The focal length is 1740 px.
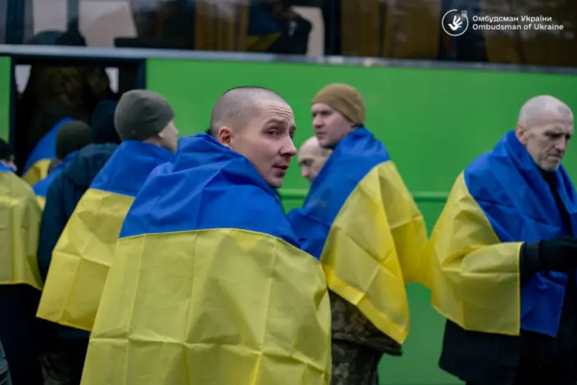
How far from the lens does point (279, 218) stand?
538 centimetres

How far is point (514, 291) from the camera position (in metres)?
8.38

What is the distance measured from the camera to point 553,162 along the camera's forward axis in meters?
8.69

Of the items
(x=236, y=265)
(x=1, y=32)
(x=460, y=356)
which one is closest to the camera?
(x=236, y=265)

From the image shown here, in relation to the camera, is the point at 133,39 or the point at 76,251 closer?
the point at 76,251

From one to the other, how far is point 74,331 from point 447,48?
4.23 m

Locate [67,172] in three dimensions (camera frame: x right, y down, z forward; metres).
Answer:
(-1.22, -0.11, 9.56)

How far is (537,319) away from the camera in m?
8.32

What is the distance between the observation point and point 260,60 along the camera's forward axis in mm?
12084

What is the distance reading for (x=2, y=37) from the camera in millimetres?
11745

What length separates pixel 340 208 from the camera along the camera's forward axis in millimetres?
9073

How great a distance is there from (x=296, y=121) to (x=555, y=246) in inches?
171

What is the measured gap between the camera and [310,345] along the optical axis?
17.4 feet

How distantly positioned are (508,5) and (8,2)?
351 cm

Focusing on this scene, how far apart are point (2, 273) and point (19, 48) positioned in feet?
8.84

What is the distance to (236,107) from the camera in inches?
226

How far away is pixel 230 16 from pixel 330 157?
8.97ft

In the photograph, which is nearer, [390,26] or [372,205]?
[372,205]

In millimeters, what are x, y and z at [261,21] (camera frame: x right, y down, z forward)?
(-186, -1182, 12042)

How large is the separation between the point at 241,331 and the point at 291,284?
0.24 meters

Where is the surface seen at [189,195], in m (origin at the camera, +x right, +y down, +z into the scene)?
(-0.31, 0.01, 5.35)

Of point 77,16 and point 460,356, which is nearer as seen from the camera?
point 460,356

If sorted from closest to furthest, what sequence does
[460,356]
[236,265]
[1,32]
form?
1. [236,265]
2. [460,356]
3. [1,32]
